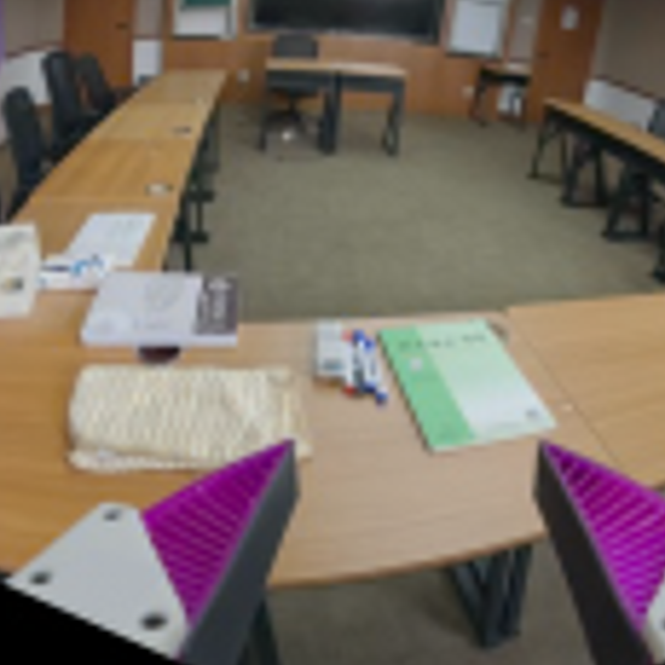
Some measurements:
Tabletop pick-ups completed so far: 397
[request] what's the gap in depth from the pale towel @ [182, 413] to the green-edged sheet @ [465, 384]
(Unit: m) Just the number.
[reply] 0.11
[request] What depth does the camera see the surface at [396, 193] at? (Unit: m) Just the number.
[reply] 3.57
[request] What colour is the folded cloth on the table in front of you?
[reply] Cream.
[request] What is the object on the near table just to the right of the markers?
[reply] It is a green and white booklet.
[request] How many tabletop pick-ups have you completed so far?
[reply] 397 pick-ups.
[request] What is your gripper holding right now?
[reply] Nothing, it's empty.
